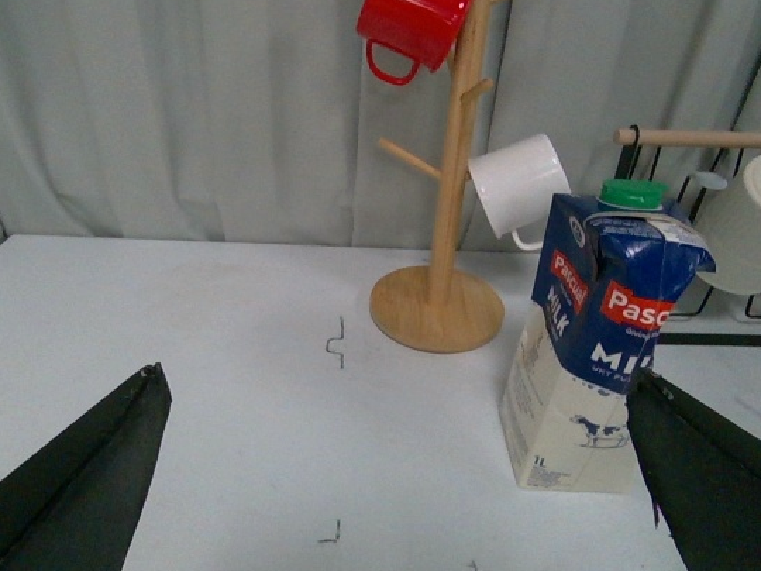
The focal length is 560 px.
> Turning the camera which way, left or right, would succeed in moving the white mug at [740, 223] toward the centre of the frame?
right
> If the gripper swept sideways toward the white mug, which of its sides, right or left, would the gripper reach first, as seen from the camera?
left
